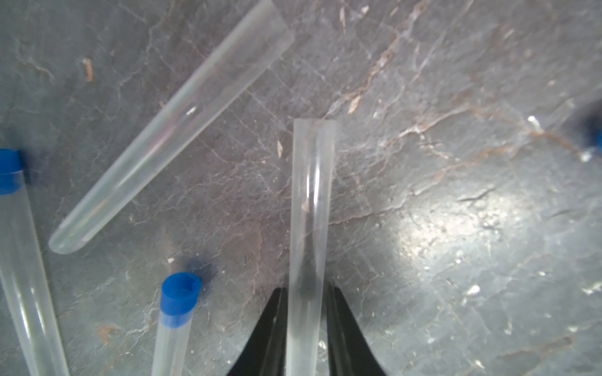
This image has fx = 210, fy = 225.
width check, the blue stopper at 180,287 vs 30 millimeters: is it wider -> no
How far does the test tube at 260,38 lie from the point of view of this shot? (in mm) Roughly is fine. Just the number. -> 78
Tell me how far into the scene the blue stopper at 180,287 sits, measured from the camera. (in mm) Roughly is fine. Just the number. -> 101
